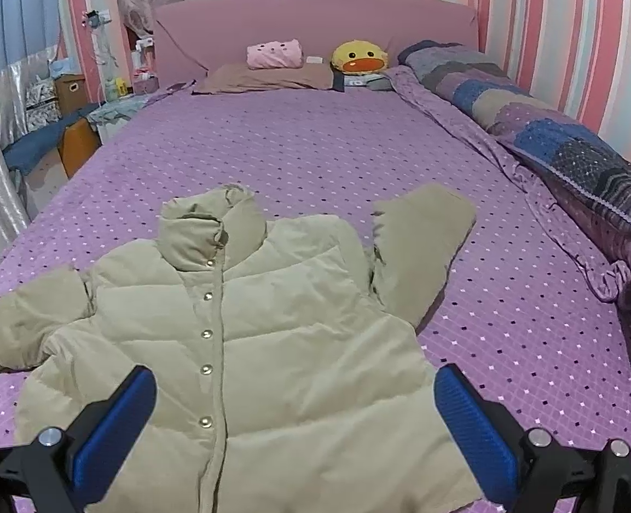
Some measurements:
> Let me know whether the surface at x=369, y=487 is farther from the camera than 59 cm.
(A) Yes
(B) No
B
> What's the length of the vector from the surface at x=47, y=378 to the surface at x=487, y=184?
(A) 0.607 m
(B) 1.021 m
B
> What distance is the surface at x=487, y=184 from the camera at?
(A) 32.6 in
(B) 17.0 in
A
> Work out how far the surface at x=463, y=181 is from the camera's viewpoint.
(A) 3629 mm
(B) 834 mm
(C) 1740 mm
B
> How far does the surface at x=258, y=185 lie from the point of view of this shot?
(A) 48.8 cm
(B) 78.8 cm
B
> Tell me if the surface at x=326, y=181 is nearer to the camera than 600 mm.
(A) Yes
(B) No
B
